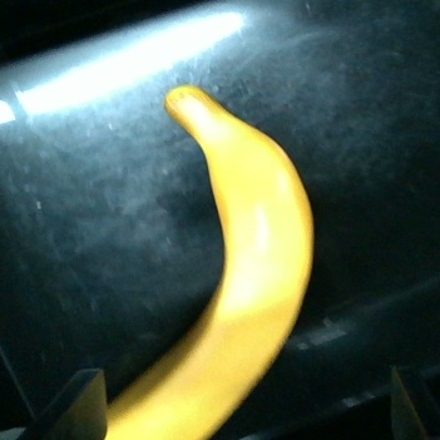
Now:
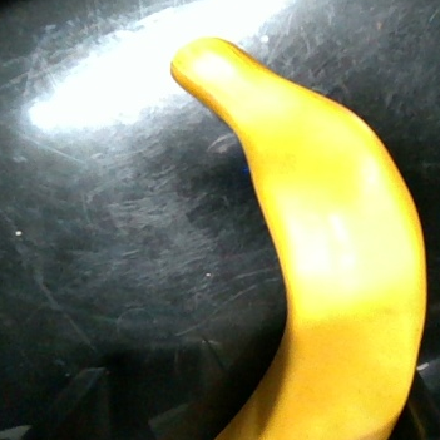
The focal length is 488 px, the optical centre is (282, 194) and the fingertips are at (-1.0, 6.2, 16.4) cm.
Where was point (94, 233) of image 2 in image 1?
[92, 208]
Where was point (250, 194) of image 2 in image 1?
[200, 188]
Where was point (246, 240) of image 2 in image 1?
[195, 218]
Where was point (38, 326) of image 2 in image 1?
[45, 270]
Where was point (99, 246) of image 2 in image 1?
[94, 217]
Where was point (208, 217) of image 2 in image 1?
[171, 202]
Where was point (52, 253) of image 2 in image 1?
[61, 220]
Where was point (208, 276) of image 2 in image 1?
[168, 241]
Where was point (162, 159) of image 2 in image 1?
[142, 161]
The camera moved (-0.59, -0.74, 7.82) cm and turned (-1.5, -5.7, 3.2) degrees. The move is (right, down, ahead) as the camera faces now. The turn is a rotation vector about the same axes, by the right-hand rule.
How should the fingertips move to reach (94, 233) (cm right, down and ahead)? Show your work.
Same point in image 1: (92, 208)
Lens distortion: small
Corrected for the turn = (92, 208) rotated by (1.5, 5.7, -3.2) degrees = (147, 204)
Shift in x = 147 - 94 = 53 px
Pixels from centre = 147 - 282 = -135 px
Depth = (focal length × move right - pixels from centre × move ahead) / shift = (488 × (-0.59) - (-135) × 7.82) / 53 = (-287.92 - (-1055.7)) / 53 = 767.78 / 53 = 14.5 cm
Right of the camera = (x - centre x) × depth / focal length = (94 - 282) × 14.5 / 488 = -5.6 cm
Down from the camera = (y - centre y) × depth / focal length = (233 - 194) × 14.5 / 488 = 1.2 cm
Offset = (right, down, depth) - fingertips = (-5.6, 1.2, 14.5) - (-1.0, 6.2, 16.4) = (-4.6, -5.0, -1.9) cm
Is that point where the fingertips would close? no
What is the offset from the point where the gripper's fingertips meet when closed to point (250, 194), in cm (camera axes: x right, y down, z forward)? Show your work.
Same point in image 1: (200, 188)
Lens distortion: small, but the point shifts too little to triangulate reliably
Depth ≈ 14.8 cm
Right of the camera = (x - centre x) × depth / focal length = (250 - 282) × 14.8 / 488 = -1.0 cm
Down from the camera = (y - centre y) × depth / focal length = (194 - 194) × 14.8 / 488 = 0.0 cm
Offset = (right, down, depth) - fingertips = (-1.0, 0.0, 14.8) - (-1.0, 6.2, 16.4) = (0.0, -6.2, -1.6) cm
Is that point where the fingertips would close? no
